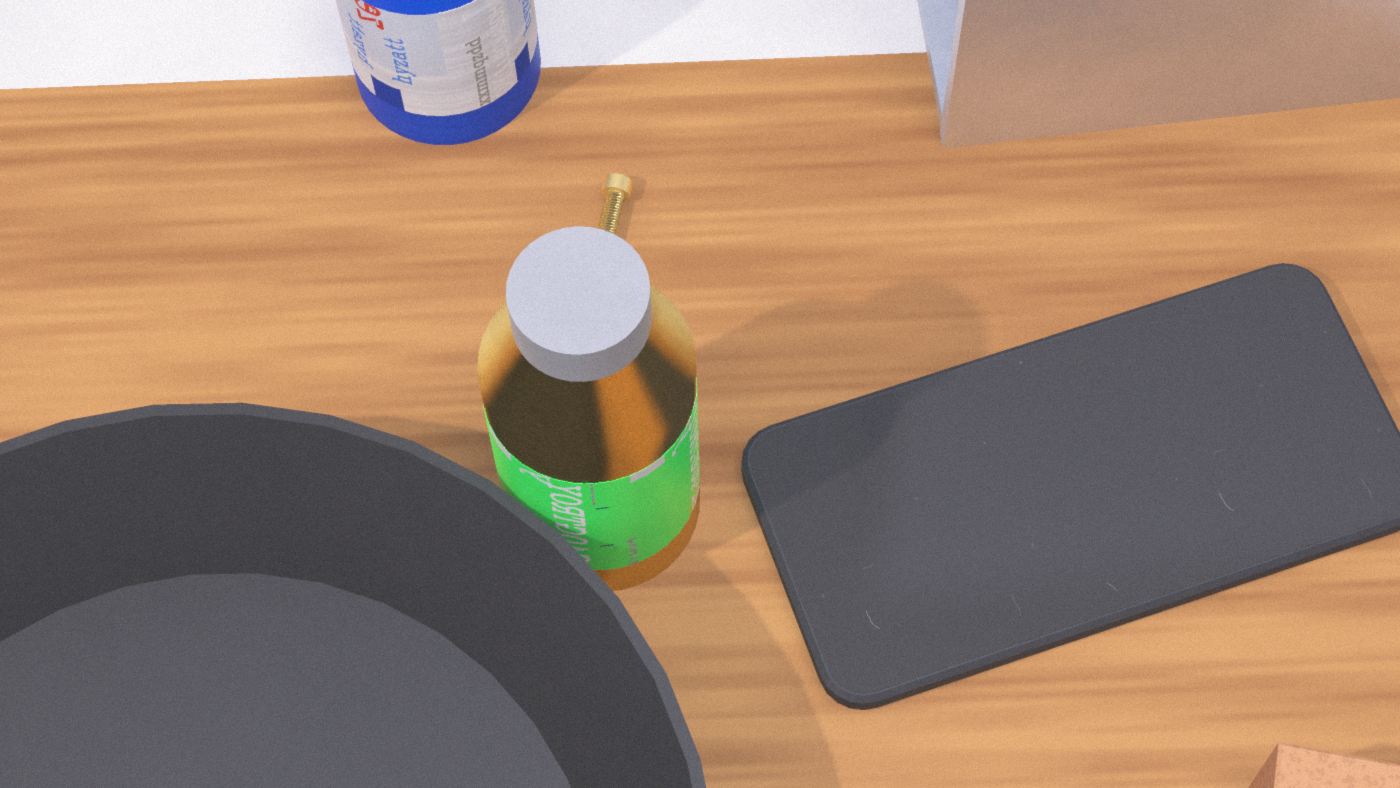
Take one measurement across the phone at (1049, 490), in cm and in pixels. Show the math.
Real size ~ 15.7 cm
Edges: (781, 580), (1373, 383)
Size in the image = sqrt((1373 - 781)**2 + (580 - 383)**2) = 624 px
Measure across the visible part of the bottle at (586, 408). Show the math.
Real size ~ 4.6 cm
Edges: (485, 414), (697, 403)
Size in the image = sqrt((697 - 485)**2 + (414 - 403)**2) = 212 px
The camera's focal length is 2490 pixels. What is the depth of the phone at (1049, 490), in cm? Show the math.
Depth = focal length * real size / size in the image = 2490 * 15.7 / 624 = 62.6 cm
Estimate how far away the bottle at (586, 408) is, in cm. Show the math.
Depth = focal length * real size / size in the image = 2490 * 4.6 / 212 = 54.0 cm
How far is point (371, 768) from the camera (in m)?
0.587
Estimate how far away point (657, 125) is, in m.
0.666
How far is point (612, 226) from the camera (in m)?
0.647
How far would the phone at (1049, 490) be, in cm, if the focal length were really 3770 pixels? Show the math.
Depth = focal length * real size / size in the image = 3770 * 15.7 / 624 = 94.9 cm
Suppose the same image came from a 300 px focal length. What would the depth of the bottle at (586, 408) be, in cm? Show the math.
Depth = focal length * real size / size in the image = 300 * 4.6 / 212 = 6.5 cm
